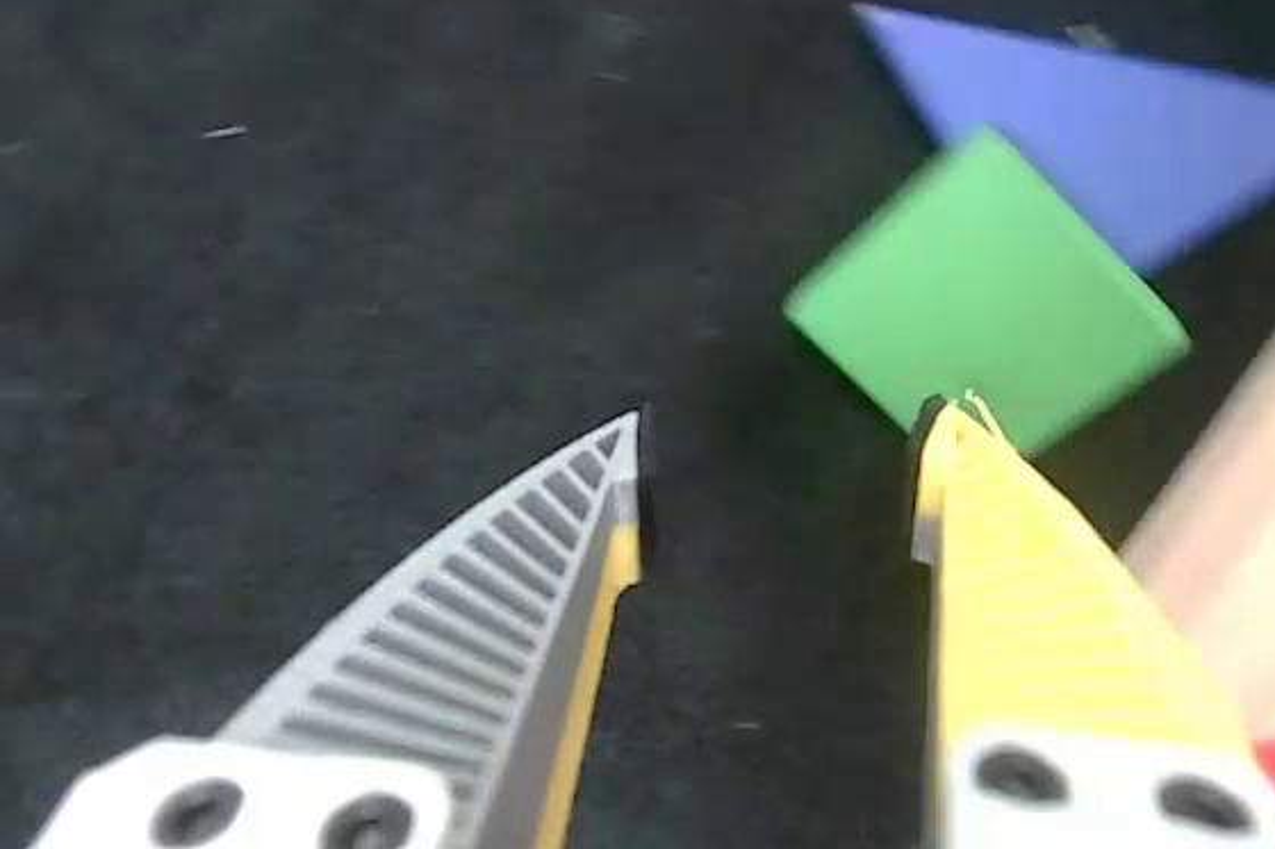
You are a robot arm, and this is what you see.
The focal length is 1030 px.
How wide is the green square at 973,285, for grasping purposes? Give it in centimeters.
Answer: 4 cm
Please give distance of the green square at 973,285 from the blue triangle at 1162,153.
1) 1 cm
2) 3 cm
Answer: 2)
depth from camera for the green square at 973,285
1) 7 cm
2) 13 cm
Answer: 2)
